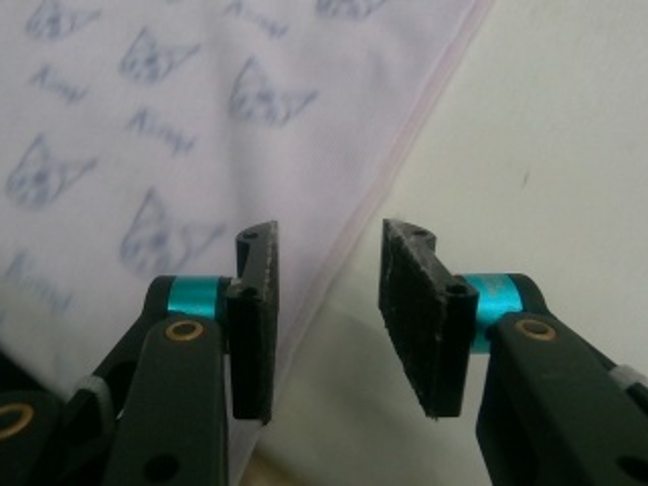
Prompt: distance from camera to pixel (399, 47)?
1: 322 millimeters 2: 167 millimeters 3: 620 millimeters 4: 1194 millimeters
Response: 2

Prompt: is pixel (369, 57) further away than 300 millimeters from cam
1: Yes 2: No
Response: 2

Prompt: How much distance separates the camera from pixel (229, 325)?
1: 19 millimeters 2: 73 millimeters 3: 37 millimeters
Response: 2

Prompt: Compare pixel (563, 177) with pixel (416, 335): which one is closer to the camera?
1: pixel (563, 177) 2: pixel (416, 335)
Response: 2

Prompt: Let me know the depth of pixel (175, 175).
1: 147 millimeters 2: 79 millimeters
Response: 1

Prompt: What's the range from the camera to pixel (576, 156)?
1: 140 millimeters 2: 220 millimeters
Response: 1

